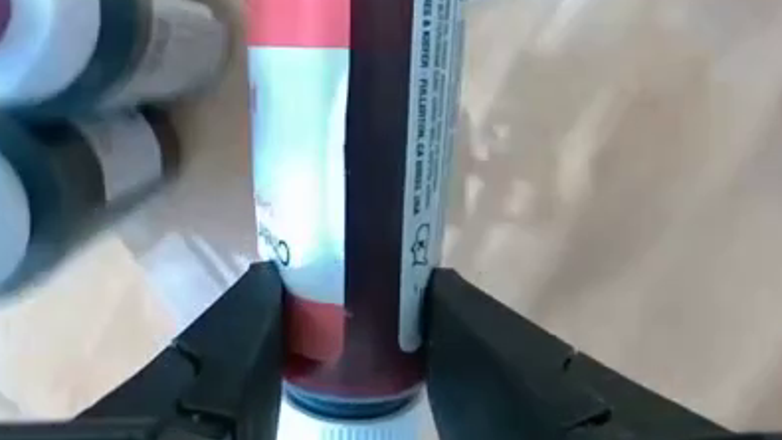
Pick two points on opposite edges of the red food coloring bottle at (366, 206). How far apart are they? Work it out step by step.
True span ≈ 2.7 cm
Edge pixels: (256, 206), (442, 206)
Span in the image = 442 − 256 = 186 px
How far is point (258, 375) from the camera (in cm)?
7.0
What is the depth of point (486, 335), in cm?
8.0
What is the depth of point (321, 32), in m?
0.082
